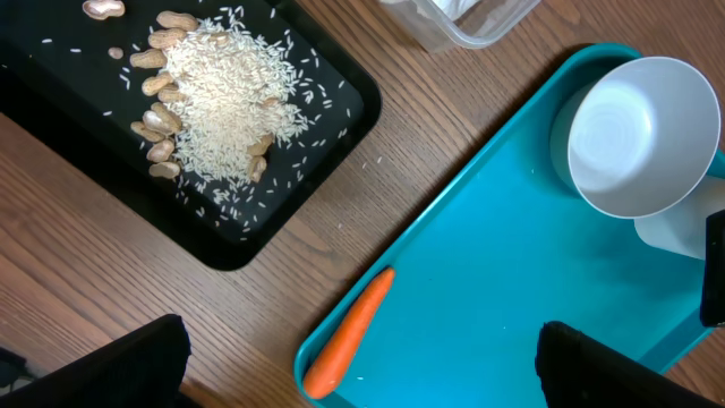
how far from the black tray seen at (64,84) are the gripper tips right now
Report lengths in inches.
12.4 inches
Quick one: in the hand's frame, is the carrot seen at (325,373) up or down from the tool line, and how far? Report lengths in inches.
down 7.9 inches
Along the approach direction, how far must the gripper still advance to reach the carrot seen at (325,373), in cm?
15.2 centimeters
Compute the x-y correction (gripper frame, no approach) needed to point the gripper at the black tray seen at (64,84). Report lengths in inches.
left 8.9 inches, then up 1.3 inches
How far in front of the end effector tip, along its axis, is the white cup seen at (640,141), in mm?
238 millimeters
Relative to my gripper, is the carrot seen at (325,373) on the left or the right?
left
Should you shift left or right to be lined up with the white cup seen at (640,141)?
right
